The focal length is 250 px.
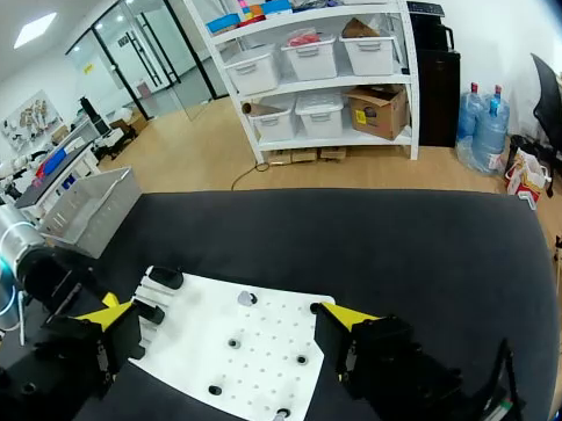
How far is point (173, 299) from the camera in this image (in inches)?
12.06

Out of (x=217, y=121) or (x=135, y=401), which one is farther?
(x=217, y=121)

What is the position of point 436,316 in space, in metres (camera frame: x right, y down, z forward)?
(0.183, 0.113, 0.220)

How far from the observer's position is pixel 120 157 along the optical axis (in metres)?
3.024

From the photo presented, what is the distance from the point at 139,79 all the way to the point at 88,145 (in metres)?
2.724

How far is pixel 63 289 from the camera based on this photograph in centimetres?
23.2

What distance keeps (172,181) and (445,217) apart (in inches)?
84.41

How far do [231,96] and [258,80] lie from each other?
0.254m

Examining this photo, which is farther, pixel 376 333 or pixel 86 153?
pixel 86 153

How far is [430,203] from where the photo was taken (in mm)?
326

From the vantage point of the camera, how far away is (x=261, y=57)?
46.06 inches

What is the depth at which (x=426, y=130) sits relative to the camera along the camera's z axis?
145.1 cm

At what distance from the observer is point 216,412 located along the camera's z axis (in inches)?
7.66

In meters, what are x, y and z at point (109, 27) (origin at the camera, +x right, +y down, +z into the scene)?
(-2.604, -3.169, 2.452)

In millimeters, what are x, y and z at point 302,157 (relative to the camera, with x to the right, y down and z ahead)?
(160, -380, 1732)

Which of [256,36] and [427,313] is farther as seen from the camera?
[256,36]

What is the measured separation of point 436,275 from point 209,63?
3.731m

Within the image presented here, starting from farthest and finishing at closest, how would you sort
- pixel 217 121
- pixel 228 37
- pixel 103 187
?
pixel 217 121 > pixel 228 37 > pixel 103 187

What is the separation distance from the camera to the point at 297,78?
1346 mm

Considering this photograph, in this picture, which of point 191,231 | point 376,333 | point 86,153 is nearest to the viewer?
point 376,333

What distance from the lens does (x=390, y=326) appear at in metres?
0.075

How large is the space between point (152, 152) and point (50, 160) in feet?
4.652

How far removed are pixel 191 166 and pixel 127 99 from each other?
9.564 feet
